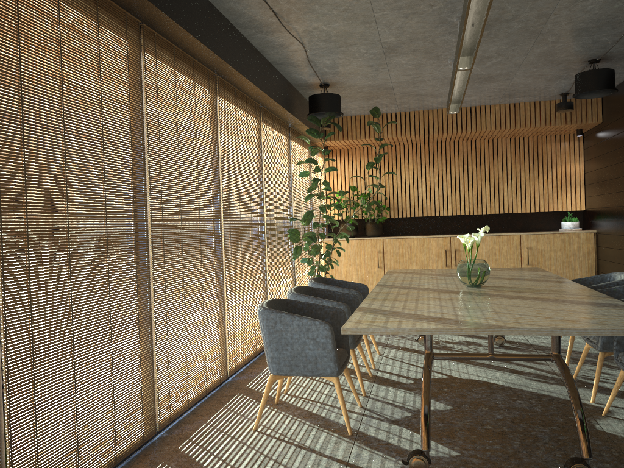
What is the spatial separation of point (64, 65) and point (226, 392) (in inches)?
126

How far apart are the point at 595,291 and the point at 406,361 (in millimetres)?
2263

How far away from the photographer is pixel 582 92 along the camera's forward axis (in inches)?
265

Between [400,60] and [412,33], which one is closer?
[412,33]

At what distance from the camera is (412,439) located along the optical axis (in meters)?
3.81

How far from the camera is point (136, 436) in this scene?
12.2 feet

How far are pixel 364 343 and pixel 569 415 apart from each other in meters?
3.04

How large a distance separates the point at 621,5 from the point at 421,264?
18.9 feet

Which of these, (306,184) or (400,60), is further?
(306,184)

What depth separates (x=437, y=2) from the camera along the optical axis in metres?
4.86

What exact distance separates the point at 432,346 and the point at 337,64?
4084 mm

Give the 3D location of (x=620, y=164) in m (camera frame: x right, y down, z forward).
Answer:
(4.66, -1.04, 8.15)

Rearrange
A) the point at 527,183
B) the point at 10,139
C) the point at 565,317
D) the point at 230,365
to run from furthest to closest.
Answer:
the point at 527,183
the point at 230,365
the point at 565,317
the point at 10,139

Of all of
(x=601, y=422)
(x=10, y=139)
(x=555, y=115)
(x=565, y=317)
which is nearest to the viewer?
(x=10, y=139)

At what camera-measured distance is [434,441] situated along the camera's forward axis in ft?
12.3

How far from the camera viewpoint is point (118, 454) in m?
3.51

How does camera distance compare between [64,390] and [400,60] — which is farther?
[400,60]

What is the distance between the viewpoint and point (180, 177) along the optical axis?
453 cm

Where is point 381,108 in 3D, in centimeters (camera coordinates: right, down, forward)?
(118, -214, 925)

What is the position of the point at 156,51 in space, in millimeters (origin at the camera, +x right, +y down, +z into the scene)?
(-1204, -1417, 4196)

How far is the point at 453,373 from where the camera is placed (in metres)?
5.43

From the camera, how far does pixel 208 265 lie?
199 inches

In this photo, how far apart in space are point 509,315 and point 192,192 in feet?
9.22
